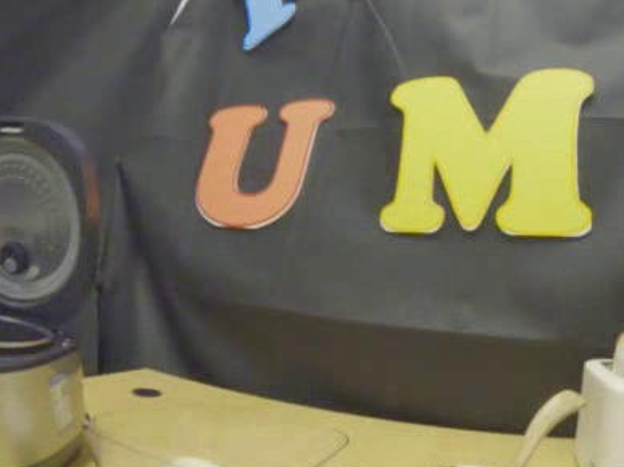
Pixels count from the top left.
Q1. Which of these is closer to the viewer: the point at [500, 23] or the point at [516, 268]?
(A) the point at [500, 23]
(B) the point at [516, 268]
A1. B

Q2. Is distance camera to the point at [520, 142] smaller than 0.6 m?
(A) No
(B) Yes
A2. A

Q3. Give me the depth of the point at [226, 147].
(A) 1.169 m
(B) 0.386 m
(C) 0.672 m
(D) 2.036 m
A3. A

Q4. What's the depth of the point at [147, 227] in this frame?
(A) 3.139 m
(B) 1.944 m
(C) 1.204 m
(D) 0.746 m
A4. C

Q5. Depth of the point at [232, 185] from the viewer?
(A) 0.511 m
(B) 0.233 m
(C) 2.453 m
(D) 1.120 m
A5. D

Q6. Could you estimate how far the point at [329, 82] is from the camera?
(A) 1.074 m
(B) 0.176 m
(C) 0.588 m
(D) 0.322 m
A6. A

